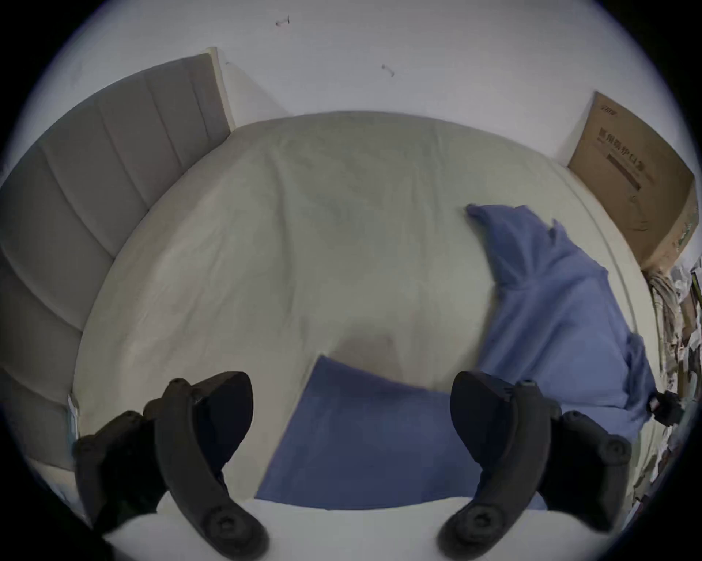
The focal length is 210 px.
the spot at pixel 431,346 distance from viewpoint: 15.0 cm
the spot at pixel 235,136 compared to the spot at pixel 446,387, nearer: the spot at pixel 446,387
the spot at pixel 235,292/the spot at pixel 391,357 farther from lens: the spot at pixel 235,292
